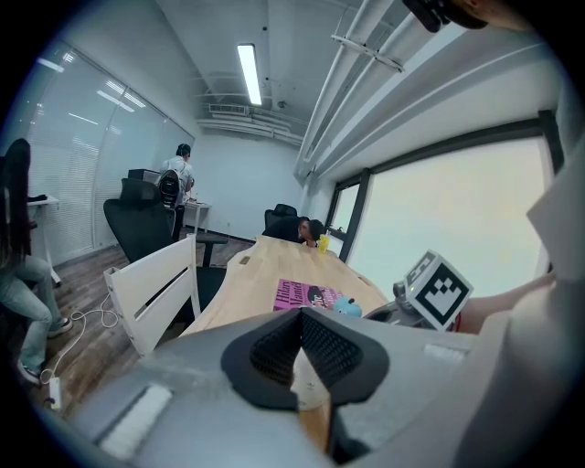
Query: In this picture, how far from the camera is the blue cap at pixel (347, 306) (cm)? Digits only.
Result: 12.6
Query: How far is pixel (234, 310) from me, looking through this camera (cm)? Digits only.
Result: 31.7
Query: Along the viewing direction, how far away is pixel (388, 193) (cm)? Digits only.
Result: 114.6
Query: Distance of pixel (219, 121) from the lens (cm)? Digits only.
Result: 247.9
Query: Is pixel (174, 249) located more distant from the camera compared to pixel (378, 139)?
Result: No
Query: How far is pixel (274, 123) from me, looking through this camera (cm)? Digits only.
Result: 260.6
